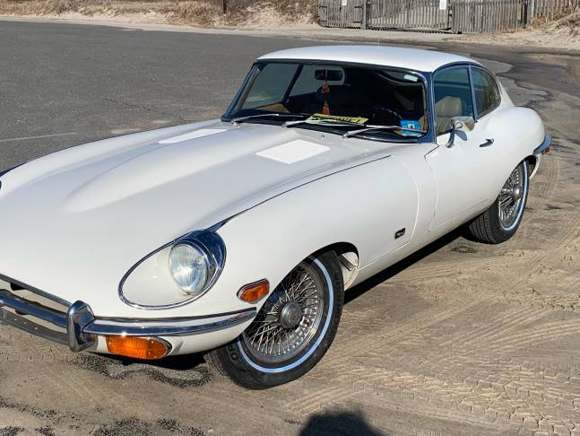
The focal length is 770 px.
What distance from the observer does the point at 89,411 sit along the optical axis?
338 centimetres

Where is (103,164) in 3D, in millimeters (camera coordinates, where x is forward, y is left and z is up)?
(4175, 1033, 294)

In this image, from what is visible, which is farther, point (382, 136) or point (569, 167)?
point (569, 167)

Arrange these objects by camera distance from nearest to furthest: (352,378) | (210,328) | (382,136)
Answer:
(210,328) < (352,378) < (382,136)

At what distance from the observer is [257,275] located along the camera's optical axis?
127 inches

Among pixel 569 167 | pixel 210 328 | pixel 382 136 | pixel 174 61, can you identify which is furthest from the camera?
pixel 174 61

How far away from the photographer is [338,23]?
112 ft

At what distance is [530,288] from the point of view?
495 centimetres

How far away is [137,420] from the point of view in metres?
3.34

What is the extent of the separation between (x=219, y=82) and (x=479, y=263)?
9452 mm

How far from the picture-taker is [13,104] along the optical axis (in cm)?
1123

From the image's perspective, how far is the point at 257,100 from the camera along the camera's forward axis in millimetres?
5118

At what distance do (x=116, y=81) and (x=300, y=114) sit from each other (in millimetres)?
9809

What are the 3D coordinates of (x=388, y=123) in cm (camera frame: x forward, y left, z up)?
(466, -58, 57)

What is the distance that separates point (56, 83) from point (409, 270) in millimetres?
10073

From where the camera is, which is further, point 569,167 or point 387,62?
point 569,167

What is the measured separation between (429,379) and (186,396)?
115 centimetres

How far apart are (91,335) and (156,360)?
15.3 inches

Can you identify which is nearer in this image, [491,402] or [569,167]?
[491,402]

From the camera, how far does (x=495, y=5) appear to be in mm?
28781

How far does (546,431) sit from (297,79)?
2594 millimetres

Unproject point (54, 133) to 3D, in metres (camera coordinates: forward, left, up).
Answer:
(9.08, 2.87, 1.03)

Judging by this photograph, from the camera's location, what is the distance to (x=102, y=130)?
30.5ft
